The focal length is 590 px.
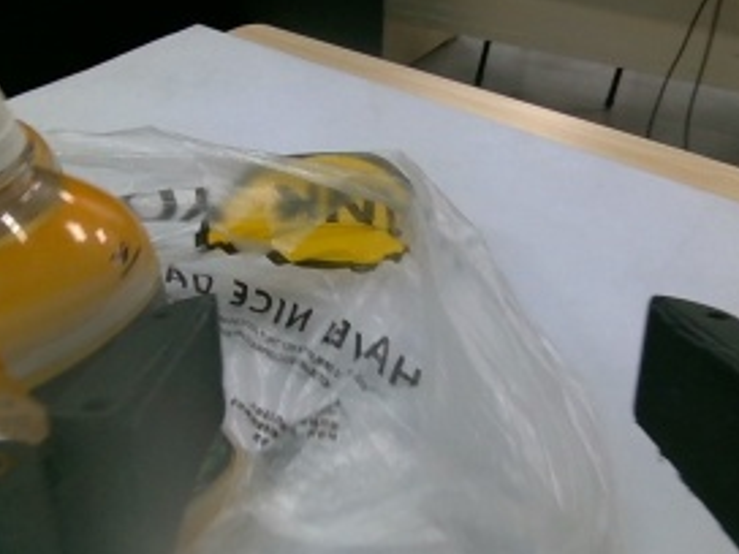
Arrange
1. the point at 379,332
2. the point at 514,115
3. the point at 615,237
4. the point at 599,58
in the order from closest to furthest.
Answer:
the point at 379,332 < the point at 615,237 < the point at 514,115 < the point at 599,58

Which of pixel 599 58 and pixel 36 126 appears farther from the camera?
pixel 599 58

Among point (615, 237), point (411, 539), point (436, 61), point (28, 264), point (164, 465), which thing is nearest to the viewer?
point (164, 465)

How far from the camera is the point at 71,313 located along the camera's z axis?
4.88 inches

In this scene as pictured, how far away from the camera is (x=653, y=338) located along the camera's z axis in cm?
9.0

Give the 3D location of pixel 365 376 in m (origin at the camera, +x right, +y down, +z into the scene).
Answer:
(-0.002, 0.041, 0.243)

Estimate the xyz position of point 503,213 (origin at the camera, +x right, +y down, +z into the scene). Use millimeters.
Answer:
(77, -36, 337)

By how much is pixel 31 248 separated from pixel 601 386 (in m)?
0.215

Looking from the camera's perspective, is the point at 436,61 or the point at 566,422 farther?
the point at 436,61

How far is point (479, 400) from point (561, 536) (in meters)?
0.058

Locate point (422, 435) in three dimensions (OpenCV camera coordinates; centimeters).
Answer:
(2.1, 6.2, 22.8)

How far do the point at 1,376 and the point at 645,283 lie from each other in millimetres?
269

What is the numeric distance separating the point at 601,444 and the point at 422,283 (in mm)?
102

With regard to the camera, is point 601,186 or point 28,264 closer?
point 28,264

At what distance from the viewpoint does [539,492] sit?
21.4 centimetres

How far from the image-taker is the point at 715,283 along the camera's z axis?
28.3cm

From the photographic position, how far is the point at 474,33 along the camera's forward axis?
162.6 centimetres

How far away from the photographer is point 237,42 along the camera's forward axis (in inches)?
21.99

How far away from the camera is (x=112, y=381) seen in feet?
0.236

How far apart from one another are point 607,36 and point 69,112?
4.244 feet

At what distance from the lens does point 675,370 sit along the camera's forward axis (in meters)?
0.086

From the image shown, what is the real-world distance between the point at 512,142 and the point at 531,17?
1.277 metres

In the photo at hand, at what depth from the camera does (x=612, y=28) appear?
137.9 cm
